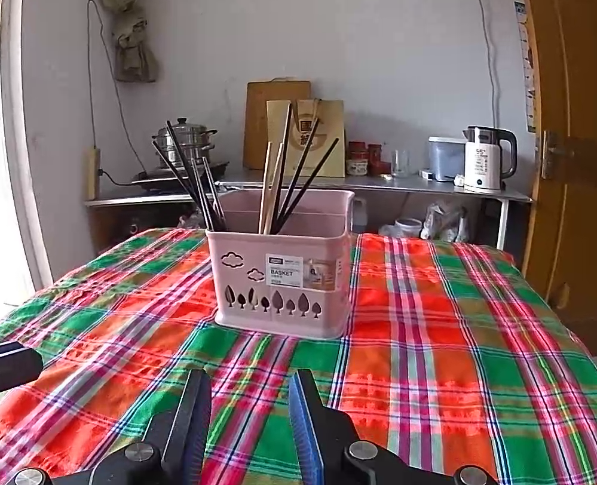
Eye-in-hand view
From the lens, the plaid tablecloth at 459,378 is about thirty centimetres away.
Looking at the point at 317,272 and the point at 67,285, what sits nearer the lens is the point at 317,272.
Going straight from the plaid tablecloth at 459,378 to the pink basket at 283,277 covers twenty centimetres.
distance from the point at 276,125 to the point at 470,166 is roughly seventy-eight centimetres
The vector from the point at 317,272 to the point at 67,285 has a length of forty-two centimetres.
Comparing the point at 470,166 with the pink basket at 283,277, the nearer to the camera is the pink basket at 283,277.
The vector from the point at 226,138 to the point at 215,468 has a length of one hundred seventy-six centimetres.
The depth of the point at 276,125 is one hundred forty-six centimetres.
